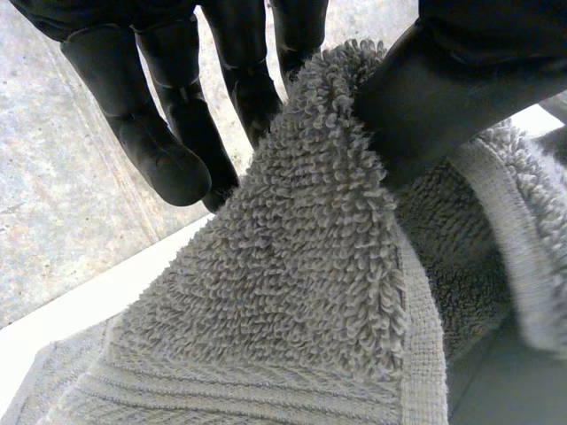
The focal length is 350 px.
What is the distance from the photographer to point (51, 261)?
510mm

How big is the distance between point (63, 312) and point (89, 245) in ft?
0.368

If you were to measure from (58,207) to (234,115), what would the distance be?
355 millimetres

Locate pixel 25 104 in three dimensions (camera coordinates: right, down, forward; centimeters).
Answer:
(-36.7, -15.8, 48.7)

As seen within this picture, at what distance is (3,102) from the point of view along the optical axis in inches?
18.59

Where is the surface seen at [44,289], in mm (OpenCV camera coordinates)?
(-351, 109, 505)

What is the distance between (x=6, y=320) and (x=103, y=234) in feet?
0.552

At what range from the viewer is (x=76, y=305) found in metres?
0.472

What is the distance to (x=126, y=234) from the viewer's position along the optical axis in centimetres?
57.4

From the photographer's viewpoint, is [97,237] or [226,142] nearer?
[97,237]

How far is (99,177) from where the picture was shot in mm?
549

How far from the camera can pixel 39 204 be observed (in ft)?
1.640

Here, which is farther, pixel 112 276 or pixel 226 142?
pixel 226 142

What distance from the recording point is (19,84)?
19.04 inches

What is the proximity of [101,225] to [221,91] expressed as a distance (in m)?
0.333

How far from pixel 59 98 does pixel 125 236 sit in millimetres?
229

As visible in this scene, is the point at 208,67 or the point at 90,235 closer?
the point at 90,235

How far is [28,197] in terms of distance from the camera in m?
0.492

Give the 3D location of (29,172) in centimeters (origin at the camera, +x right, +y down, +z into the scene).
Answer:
(-36.4, -6.2, 49.2)

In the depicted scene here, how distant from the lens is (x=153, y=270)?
51.3 centimetres

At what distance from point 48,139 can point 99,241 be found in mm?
168
